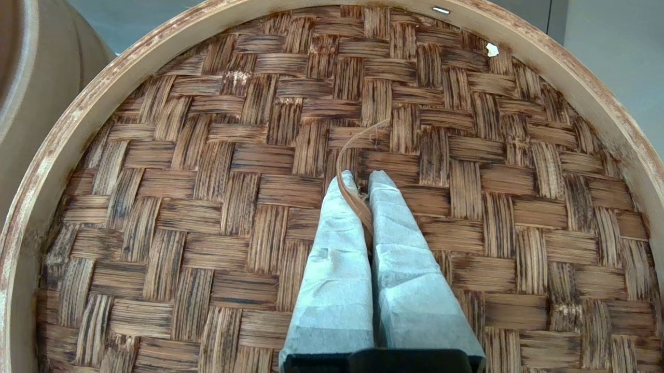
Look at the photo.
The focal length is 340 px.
the bamboo steamer lid seen at [207, 182] depth from viewpoint: 5.3 in.
the spot at pixel [136, 227] distance from lens: 5.1 in.
the spot at pixel [598, 255] to the bamboo steamer lid seen at [207, 182] dist: 6.0 in.
the spot at pixel [75, 330] camera depth: 4.8 in.
viewer distance to the spot at pixel [235, 249]: 5.0 in.
the spot at pixel [598, 255] distance from viewpoint: 5.0 in.
